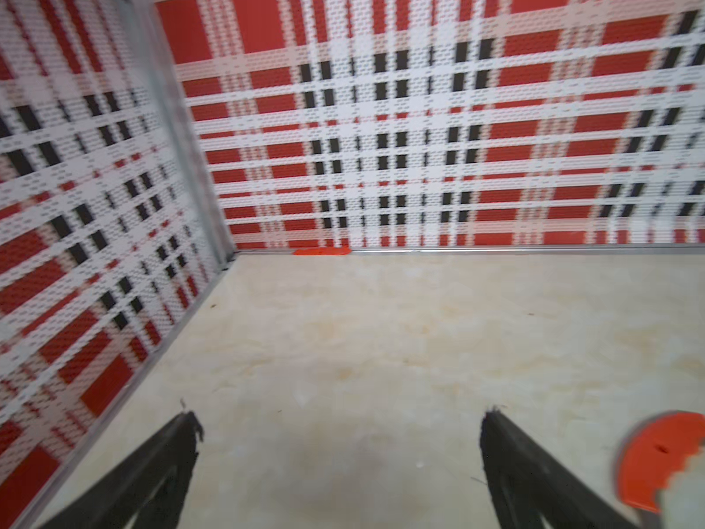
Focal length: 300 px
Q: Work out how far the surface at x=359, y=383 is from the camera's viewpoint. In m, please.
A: 0.328 m.
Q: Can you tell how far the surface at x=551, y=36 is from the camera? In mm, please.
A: 395 mm.
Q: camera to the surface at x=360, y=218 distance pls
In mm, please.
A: 569 mm.
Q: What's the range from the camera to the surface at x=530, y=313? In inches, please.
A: 15.3 in.
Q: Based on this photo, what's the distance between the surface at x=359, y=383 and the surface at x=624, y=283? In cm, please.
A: 38.5 cm.
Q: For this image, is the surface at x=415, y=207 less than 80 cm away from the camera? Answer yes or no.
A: Yes.
